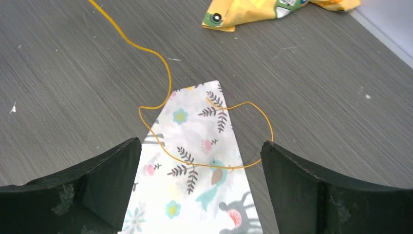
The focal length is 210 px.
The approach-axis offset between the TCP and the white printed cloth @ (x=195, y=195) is 4.0 centimeters.
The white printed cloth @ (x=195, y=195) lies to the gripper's left.
